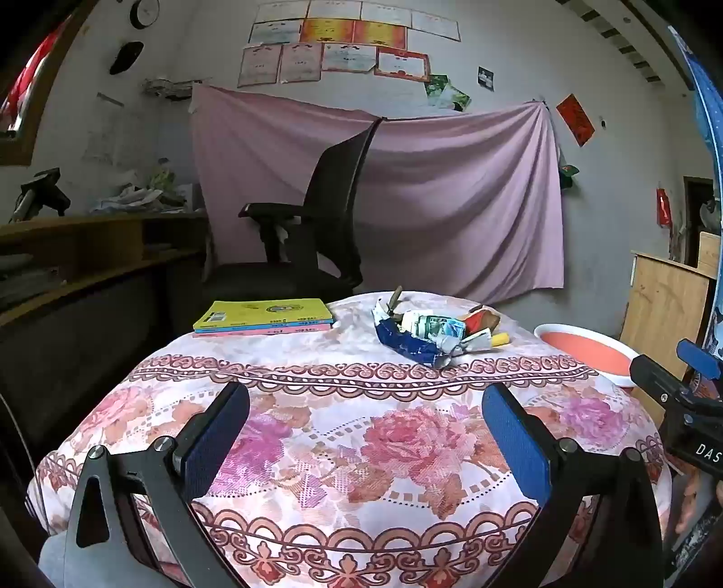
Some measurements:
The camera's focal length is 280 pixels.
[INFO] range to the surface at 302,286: 0.633 m
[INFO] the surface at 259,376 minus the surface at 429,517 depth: 0.136 m
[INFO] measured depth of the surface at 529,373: 0.257 m
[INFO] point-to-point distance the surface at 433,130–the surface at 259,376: 1.272 m
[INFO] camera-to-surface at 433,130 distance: 1.072 m
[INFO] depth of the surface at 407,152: 1.074 m
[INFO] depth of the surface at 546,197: 1.212 m
